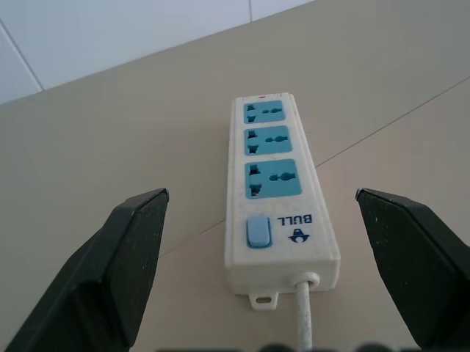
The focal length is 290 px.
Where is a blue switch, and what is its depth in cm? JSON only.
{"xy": [258, 226], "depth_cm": 13.6}
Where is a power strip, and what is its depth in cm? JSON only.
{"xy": [281, 246], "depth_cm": 13.0}
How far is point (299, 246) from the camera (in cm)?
12.8
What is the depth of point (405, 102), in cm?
27.2
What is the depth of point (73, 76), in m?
0.376
